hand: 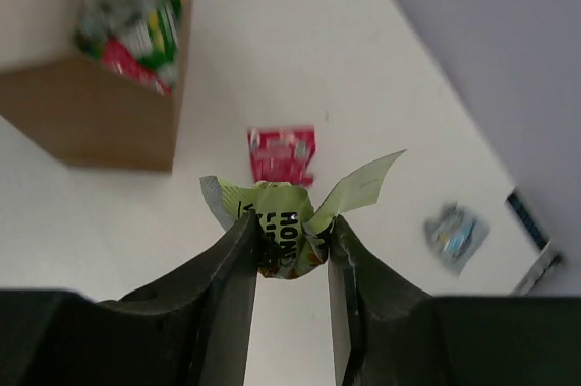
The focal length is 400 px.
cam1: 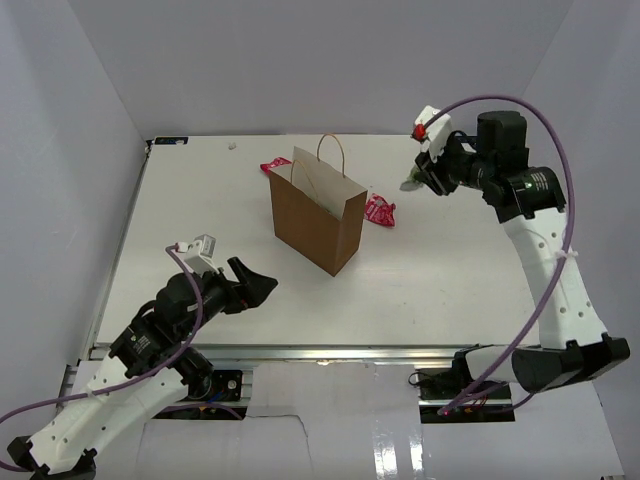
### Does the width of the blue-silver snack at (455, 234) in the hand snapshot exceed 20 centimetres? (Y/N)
N

